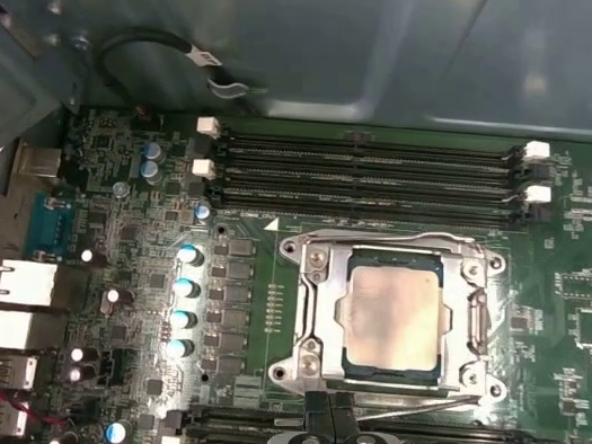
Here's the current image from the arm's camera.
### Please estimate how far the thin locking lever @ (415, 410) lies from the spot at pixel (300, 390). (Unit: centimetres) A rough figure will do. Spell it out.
five centimetres

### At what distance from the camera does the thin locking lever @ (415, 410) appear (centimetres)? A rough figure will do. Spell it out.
nineteen centimetres

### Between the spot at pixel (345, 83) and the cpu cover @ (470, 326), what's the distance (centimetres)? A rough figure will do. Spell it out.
twelve centimetres

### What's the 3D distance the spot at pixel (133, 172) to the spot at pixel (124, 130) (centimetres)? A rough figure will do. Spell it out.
two centimetres

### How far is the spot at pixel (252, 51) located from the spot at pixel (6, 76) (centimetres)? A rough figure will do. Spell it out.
eight centimetres

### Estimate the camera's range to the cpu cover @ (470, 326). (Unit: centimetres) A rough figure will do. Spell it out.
nineteen centimetres

